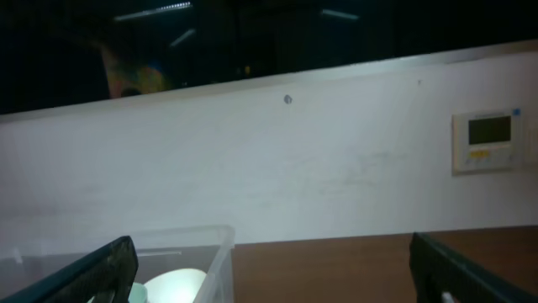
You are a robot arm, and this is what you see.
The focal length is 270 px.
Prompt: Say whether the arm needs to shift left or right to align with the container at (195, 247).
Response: left

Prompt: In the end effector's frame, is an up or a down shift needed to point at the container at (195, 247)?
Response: Down.

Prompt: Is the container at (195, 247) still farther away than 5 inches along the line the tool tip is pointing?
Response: Yes.

